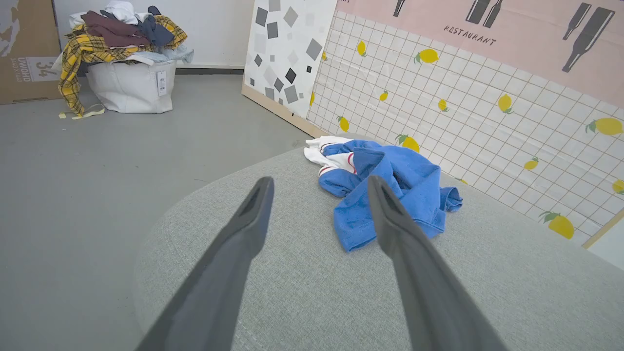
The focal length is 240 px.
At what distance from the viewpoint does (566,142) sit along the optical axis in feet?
2.366

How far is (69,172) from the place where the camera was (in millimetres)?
739

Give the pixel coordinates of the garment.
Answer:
(393,184)

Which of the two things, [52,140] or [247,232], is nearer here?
[247,232]

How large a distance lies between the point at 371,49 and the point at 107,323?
46.41 inches

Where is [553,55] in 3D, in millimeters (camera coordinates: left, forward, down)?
(-740, 687, -336)

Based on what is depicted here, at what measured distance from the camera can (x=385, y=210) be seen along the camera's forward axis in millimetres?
86

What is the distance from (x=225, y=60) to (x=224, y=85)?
24.8 cm

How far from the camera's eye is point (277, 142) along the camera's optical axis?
3.952ft

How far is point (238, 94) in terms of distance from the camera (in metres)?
1.609

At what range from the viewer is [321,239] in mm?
279

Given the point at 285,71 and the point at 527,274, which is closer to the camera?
the point at 527,274

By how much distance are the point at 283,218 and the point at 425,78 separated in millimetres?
879

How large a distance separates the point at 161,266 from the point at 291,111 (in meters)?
1.197

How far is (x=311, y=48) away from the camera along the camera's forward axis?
1.165 m

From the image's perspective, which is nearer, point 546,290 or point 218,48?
point 546,290

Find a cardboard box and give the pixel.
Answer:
[24, 49]

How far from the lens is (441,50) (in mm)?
857

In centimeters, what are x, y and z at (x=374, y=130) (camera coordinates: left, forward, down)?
(-29.3, 109.9, -16.3)
